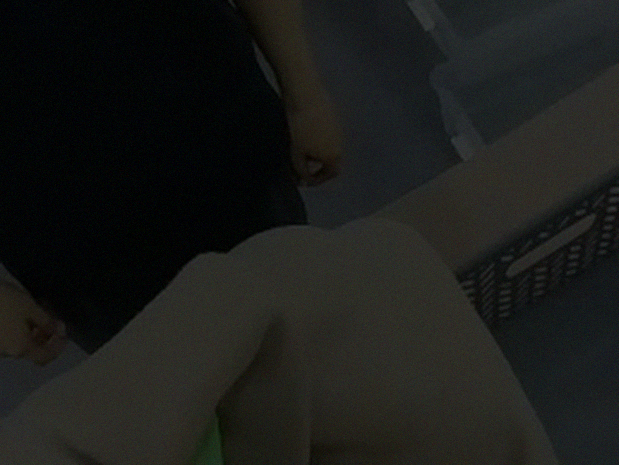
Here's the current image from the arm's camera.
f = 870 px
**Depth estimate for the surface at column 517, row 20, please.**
around 1.76m

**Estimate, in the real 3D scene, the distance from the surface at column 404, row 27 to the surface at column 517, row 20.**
around 0.32m

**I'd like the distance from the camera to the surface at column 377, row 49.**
around 1.97m

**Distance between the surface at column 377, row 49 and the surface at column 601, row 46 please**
around 0.51m

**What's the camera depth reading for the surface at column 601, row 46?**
around 1.81m

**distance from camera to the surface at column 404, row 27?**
around 1.99m

